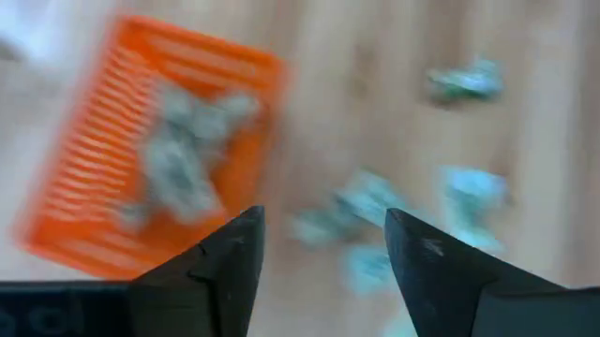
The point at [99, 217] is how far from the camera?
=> 0.212 m
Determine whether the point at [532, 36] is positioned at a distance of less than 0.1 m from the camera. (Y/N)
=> N
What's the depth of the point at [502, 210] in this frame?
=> 0.223 m
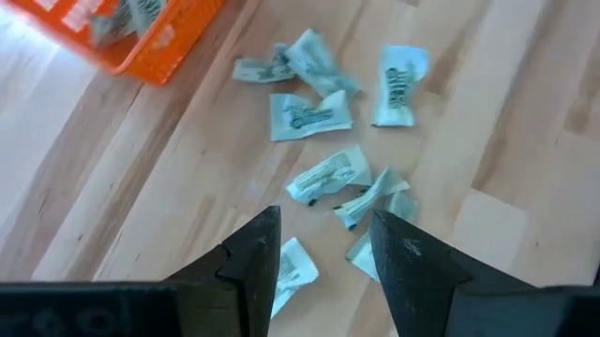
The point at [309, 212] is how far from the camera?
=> 0.221 m
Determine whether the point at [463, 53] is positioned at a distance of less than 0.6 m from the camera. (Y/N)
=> Y
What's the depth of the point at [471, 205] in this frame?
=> 0.215 m
